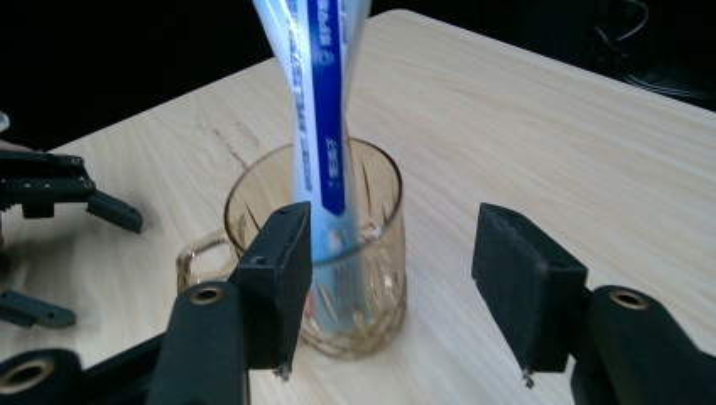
<question>Estimate the distance between the camera and the point at <409, 191>.</question>
<answer>29.0 cm.</answer>
<question>Please tell me whether the point at <205, 172> or the point at <711, 196> is farther from the camera.</question>
<answer>The point at <205, 172>.</answer>
<question>Find the distance between the point at <196, 139> and the point at <433, 129>.</question>
<answer>24.3 cm.</answer>
<question>Let me check the distance from the point at <205, 172> to the point at <482, 107>.</question>
<answer>27.1 cm.</answer>
<question>The point at <711, 196> from the point at <409, 191>, distance?</question>
<answer>20.4 cm.</answer>
<question>I need to know if the point at <196, 139> is closer than 20 cm to the camera. Write 1 for yes and 0 for no.</question>
<answer>0</answer>
<question>Camera-to-point at <482, 107> range?</question>
<answer>35.4 cm.</answer>
<question>depth check: the point at <433, 129> vs the point at <157, 292>, which is farther</question>
<answer>The point at <433, 129>.</answer>
